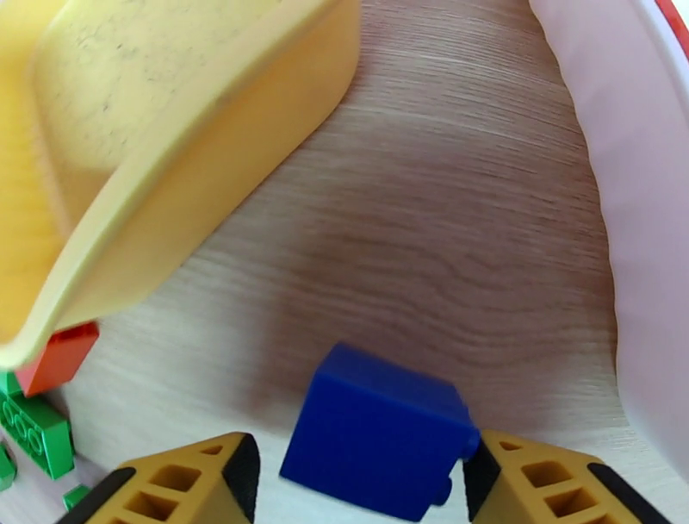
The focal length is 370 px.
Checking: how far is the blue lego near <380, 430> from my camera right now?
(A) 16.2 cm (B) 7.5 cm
B
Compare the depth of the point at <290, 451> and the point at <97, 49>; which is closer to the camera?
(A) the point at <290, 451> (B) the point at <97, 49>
A
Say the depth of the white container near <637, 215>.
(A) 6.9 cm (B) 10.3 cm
A
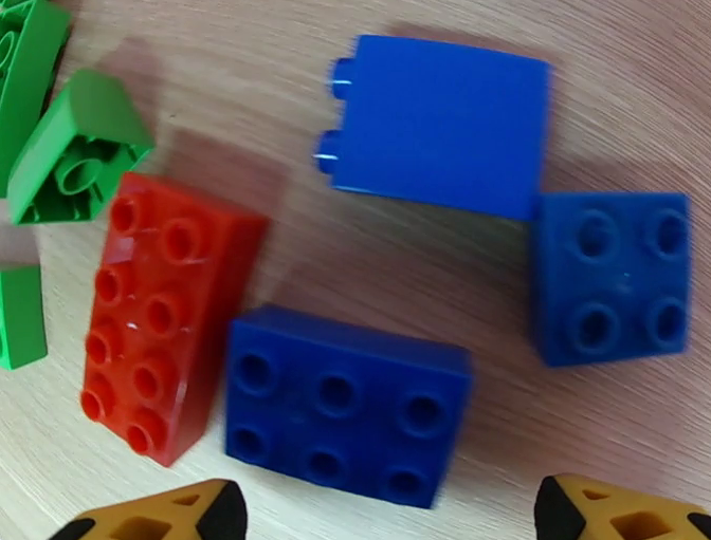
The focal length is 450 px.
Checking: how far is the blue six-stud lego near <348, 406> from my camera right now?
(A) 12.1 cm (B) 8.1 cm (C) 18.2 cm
B
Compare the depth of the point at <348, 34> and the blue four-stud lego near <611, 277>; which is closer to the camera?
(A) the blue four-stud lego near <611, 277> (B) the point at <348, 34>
A
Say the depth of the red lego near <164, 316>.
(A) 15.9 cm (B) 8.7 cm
B
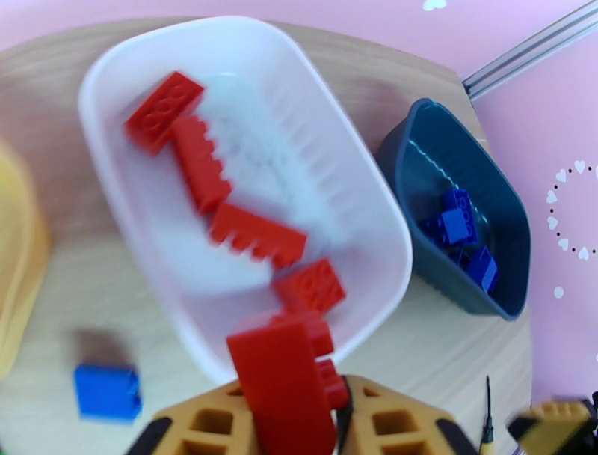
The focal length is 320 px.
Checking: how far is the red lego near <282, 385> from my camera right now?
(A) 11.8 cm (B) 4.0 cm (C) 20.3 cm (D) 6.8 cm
D
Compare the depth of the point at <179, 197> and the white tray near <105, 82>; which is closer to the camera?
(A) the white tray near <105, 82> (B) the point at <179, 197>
A
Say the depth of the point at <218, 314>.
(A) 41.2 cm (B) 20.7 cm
B
